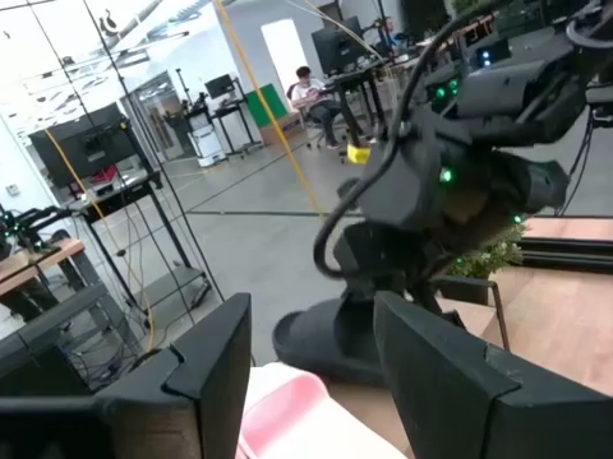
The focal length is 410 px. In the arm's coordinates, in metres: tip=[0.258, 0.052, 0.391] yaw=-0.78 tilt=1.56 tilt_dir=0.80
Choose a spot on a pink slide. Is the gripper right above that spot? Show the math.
Pink slide: at (300, 426)
Going straight down, the gripper lands: below the image
Gap right in the image ≈ -0.060 m
Gap up in the image ≈ 0.197 m
Image right, in the arm's axes = (cos(yaw), sin(yaw)) = (cos(-0.78), sin(-0.78)) = (0.711, -0.703)
Image up, in the arm's axes = (-sin(yaw), cos(yaw)) = (0.703, 0.711)
Move = gap right · image right + gap up · image up = -0.060 · (0.711, -0.703) + 0.197 · (0.703, 0.711) = (0.096, 0.182) m
New position = tip + move = (0.258, 0.052) + (0.096, 0.182) = (0.354, 0.234) m
Distance to move = √(0.096² + 0.182²) = 0.206 m
Lined up (within 0.02 m)? 0.206 ≥ 0.02, so no
